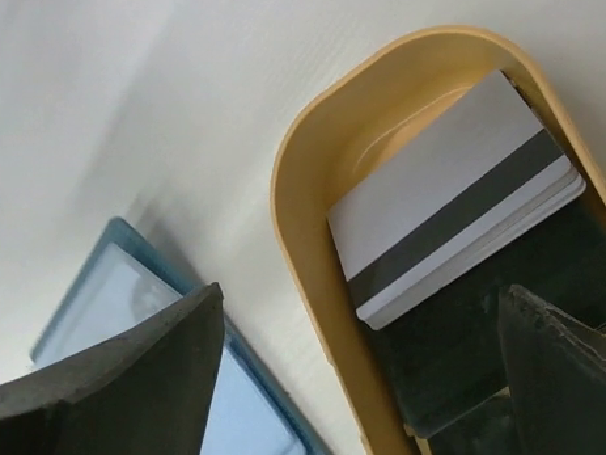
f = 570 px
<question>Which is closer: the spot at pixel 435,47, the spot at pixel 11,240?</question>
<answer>The spot at pixel 435,47</answer>
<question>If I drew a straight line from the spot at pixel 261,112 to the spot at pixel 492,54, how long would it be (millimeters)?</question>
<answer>Roughly 119 millimetres</answer>
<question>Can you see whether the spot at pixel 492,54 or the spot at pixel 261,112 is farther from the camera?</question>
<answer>The spot at pixel 261,112</answer>
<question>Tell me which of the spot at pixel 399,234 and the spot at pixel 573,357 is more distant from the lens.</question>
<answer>The spot at pixel 399,234</answer>
